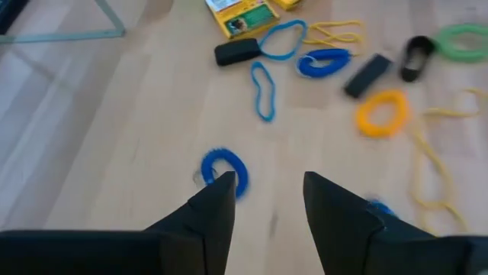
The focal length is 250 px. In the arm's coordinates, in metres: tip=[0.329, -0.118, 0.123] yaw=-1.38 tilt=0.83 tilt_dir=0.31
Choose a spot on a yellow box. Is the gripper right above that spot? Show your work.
Yellow box: at (246, 17)
Where the gripper would land: (275, 226)
Gap right in the picture: about -0.024 m
Gap up in the picture: about 0.259 m
Picture right, in the arm's axes = (cos(yaw), sin(yaw)) = (cos(-1.38), sin(-1.38)) = (0.190, -0.982)
Picture up, in the arm's axes = (-sin(yaw), cos(yaw)) = (0.982, 0.190)
Move = gap right * picture right + gap up * picture up = -0.024 * (0.190, -0.982) + 0.259 * (0.982, 0.190) = (0.250, 0.073) m
Target = tip + move = (0.329, -0.118) + (0.250, 0.073) = (0.579, -0.045) m
Distance to move = sqrt(0.250^2 + 0.073^2) = 0.260 m
Lined up (within 0.02 m)? 0.260 >= 0.02, so no
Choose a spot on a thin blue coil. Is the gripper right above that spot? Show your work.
Thin blue coil: at (256, 65)
Where the gripper would land: (275, 226)
Gap right in the picture: about -0.014 m
Gap up in the picture: about 0.188 m
Picture right, in the arm's axes = (cos(yaw), sin(yaw)) = (cos(-1.38), sin(-1.38)) = (0.190, -0.982)
Picture up, in the arm's axes = (-sin(yaw), cos(yaw)) = (0.982, 0.190)
Move = gap right * picture right + gap up * picture up = -0.014 * (0.190, -0.982) + 0.188 * (0.982, 0.190) = (0.182, 0.049) m
Target = tip + move = (0.329, -0.118) + (0.182, 0.049) = (0.511, -0.069) m
Distance to move = sqrt(0.182^2 + 0.049^2) = 0.188 m
Lined up (within 0.02 m)? 0.188 >= 0.02, so no
